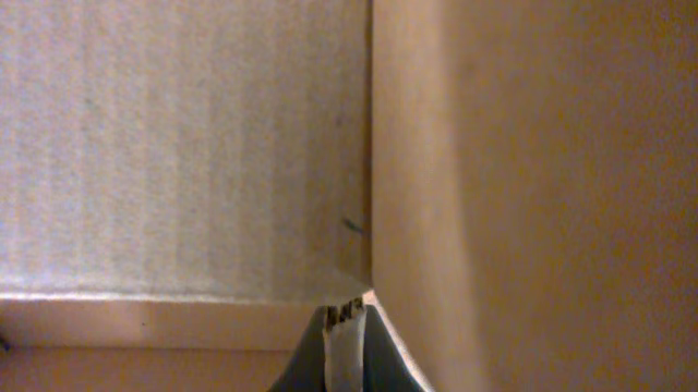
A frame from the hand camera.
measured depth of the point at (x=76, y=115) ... 84 mm
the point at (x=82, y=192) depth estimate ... 85 mm
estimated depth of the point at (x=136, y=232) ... 86 mm
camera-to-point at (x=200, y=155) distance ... 86 mm
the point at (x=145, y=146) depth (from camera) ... 85 mm
